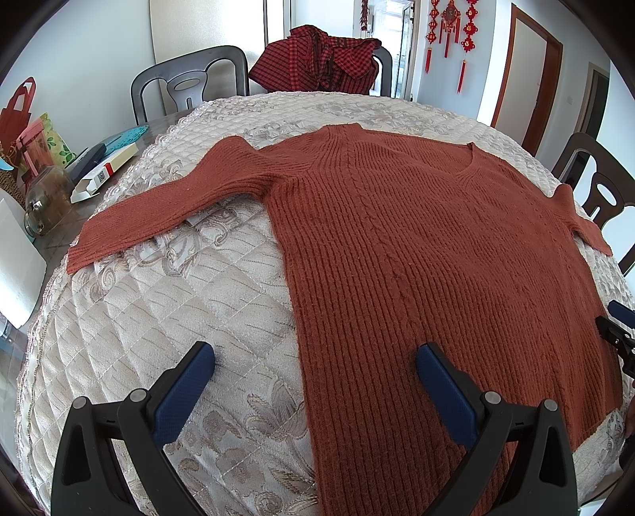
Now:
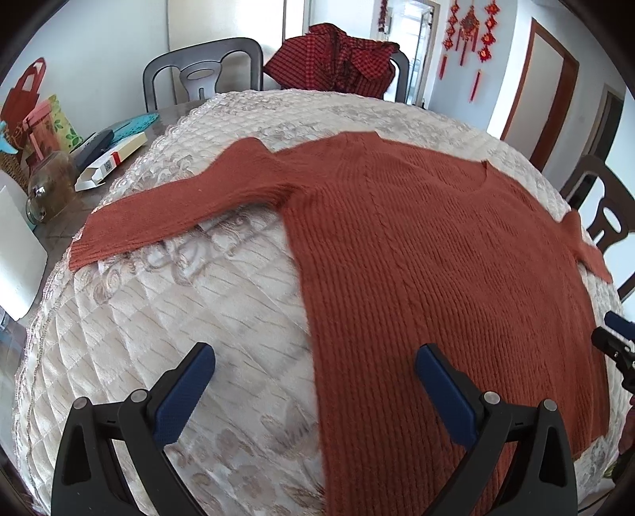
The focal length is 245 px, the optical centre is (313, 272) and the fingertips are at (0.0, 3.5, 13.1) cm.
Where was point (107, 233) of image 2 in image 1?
[102, 236]
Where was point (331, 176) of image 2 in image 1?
[314, 165]
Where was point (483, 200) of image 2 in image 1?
[470, 179]
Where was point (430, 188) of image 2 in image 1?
[414, 171]
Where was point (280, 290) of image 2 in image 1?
[265, 273]
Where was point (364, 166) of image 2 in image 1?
[347, 154]
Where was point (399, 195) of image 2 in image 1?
[382, 179]
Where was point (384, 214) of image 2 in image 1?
[366, 195]
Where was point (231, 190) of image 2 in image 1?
[216, 185]
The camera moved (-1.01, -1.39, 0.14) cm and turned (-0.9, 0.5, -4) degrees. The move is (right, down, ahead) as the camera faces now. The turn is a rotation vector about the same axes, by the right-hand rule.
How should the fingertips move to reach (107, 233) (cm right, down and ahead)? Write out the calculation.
Same point in image 1: (102, 236)
Lens distortion: too large to triangulate
Depth by eye ≈ 14.5 cm
Right of the camera ≈ -16.7 cm
Down from the camera ≈ -3.2 cm
Offset = (right, down, depth) - fingertips = (-16.7, -3.2, 14.5) - (0.0, 3.5, 13.1) = (-16.7, -6.7, 1.4) cm
Between the fingers? no
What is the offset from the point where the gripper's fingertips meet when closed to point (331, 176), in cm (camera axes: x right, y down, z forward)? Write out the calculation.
Same point in image 1: (314, 165)
Lens distortion: too large to triangulate
Depth by eye ≈ 18.9 cm
Right of the camera ≈ 1.5 cm
Down from the camera ≈ -7.8 cm
Offset = (right, down, depth) - fingertips = (1.5, -7.8, 18.9) - (0.0, 3.5, 13.1) = (1.5, -11.3, 5.8) cm
Between the fingers? no
